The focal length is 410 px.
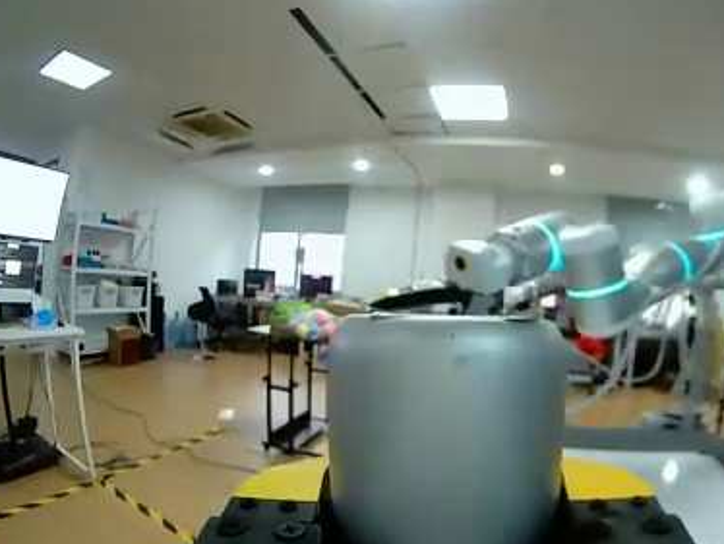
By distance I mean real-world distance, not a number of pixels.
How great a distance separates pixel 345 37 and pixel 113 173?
3.358 metres

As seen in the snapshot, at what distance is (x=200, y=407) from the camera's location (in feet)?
9.686

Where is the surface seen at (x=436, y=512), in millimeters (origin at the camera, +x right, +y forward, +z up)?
(13, 70, -47)

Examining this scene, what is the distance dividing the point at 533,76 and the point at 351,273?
343.1 centimetres

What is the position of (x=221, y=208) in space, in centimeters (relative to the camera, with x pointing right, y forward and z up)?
(-211.3, 581.6, 93.6)

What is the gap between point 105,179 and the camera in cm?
406.7

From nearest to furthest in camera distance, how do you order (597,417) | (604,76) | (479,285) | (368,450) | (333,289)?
1. (368,450)
2. (479,285)
3. (604,76)
4. (597,417)
5. (333,289)

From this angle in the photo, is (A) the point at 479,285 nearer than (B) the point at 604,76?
Yes

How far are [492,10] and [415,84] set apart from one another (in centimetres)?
110.6

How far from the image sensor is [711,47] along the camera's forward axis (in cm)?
152.5

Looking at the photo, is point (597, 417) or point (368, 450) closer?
point (368, 450)

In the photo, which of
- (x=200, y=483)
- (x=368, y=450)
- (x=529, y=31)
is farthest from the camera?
(x=529, y=31)

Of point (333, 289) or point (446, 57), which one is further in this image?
point (333, 289)

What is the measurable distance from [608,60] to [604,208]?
108.26 inches

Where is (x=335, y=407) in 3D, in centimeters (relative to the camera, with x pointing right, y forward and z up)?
(-0.6, 8.4, -2.8)

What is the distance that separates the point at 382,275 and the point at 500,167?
6.505ft

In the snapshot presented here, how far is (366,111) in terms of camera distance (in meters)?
3.603

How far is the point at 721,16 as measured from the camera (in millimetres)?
1247

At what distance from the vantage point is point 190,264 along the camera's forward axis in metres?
5.384

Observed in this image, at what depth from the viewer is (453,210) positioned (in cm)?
497.2

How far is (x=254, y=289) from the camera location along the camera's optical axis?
5.796 m

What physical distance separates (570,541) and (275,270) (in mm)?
5874

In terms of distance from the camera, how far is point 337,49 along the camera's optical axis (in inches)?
100.95
